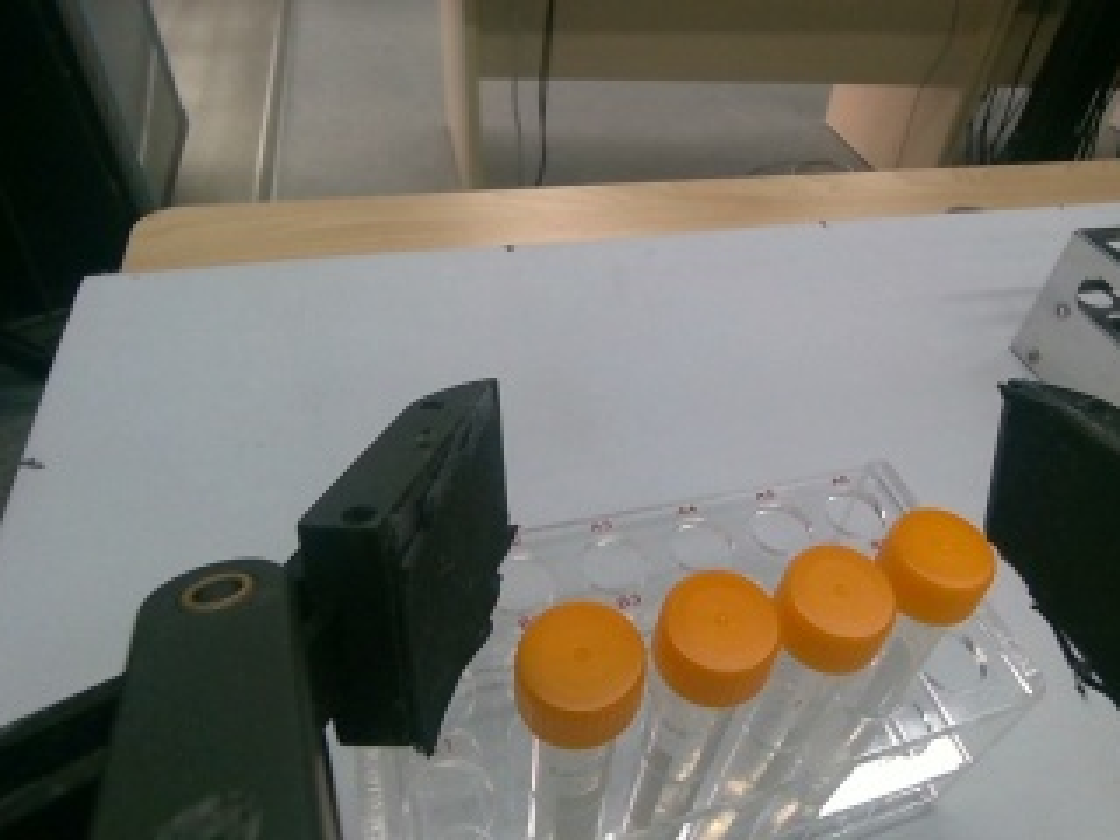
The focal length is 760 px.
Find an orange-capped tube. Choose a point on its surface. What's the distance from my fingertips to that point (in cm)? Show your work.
Where the fingertips would meet: pixel (740, 463), depth ≈ 11.2 cm
Orange-capped tube: pixel (582, 652), depth ≈ 11.9 cm
Forward = object depth - fingertip depth = 11.9 - 11.2 = 0.7 cm
Right of the fingertips ≈ -2.4 cm
Down from the fingertips ≈ 3.0 cm
Distance = sqrt(forward^2 + right^2 + down^2) = sqrt(0.7^2 + (-2.4)^2 + 3.0^2) = 3.9 cm
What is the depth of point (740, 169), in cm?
202.0
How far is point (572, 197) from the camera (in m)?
0.504
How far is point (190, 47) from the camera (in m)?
2.198
